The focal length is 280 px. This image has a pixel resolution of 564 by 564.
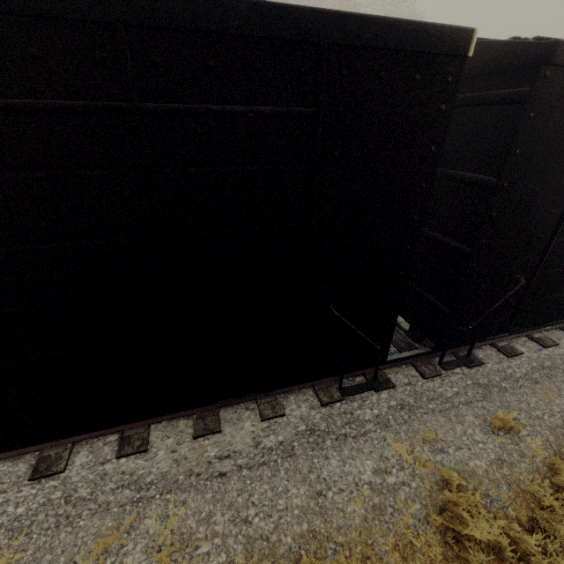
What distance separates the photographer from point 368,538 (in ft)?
11.4

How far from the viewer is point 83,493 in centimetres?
363

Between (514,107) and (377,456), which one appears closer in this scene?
(514,107)

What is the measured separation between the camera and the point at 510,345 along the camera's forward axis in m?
6.02

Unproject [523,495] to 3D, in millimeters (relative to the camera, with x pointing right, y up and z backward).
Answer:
(3425, -3025, -3992)

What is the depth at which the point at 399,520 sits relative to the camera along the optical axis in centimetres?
363

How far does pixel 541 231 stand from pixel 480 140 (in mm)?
1528

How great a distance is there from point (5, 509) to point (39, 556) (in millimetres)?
761

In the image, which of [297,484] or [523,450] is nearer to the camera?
[297,484]

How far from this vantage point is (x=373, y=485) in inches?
152

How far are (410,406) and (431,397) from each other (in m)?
0.47

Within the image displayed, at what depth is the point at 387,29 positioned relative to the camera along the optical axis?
6.79ft

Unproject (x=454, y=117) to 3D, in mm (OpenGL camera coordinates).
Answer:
(2197, 2096, -3596)

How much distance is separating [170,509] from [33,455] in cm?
220

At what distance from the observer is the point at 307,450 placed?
4223 millimetres

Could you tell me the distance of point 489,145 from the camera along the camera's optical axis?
322 centimetres

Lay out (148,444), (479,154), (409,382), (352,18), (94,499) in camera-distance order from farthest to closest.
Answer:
(409,382)
(148,444)
(94,499)
(479,154)
(352,18)

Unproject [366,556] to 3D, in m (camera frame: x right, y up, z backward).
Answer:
(1.01, -3.29, -3.38)

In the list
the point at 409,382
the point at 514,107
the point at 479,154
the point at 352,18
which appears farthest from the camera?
the point at 409,382

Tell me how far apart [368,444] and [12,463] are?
507 cm

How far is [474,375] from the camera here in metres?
5.37

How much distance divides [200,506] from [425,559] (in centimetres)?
281

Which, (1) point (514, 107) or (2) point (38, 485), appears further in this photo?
(2) point (38, 485)
